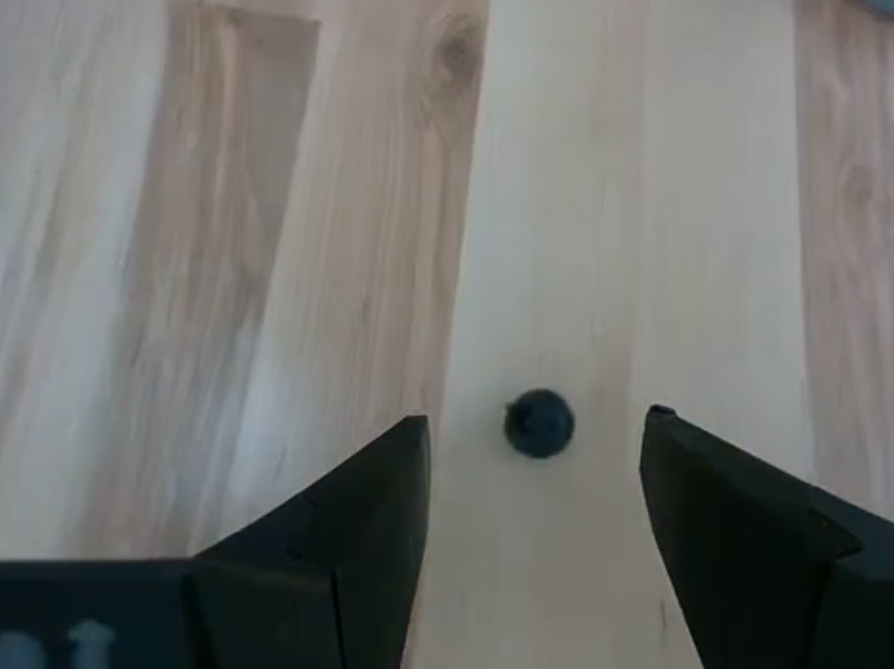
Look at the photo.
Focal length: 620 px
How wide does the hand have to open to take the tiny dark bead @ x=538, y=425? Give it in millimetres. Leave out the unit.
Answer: 16
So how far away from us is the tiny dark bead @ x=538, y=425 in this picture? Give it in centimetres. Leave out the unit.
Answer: 14.1
